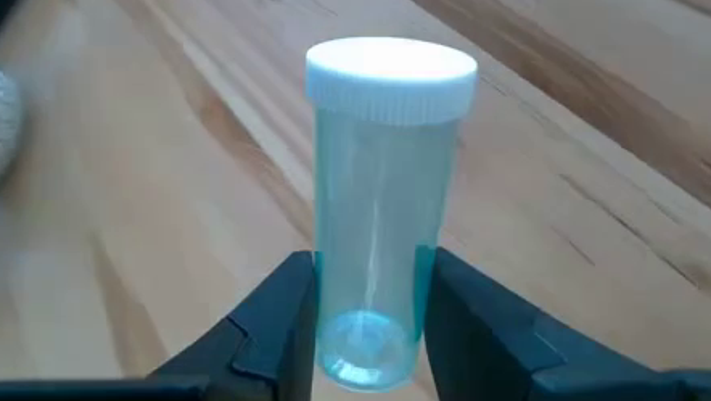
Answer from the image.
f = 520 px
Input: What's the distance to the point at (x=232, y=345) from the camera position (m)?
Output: 0.066 m.
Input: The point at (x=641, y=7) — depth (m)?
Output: 0.165 m.
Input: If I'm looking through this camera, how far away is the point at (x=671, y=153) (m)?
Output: 0.152 m.
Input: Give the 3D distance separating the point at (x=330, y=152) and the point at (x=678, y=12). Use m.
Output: 0.136 m.
